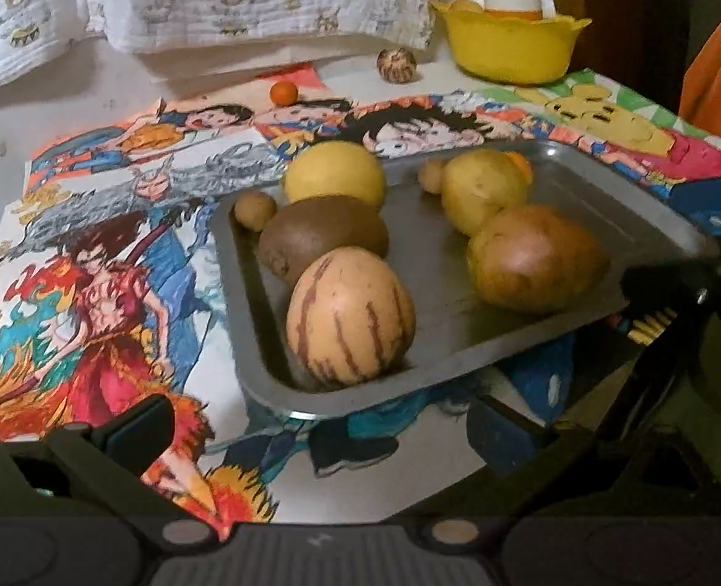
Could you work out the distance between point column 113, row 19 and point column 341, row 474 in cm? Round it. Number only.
47
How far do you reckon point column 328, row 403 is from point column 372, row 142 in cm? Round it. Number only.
29
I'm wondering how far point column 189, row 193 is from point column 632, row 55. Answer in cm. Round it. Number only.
77
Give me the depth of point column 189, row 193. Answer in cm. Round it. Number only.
34
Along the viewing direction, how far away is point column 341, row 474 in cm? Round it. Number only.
16
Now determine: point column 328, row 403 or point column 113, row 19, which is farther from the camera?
point column 113, row 19
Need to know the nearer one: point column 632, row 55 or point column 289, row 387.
point column 289, row 387
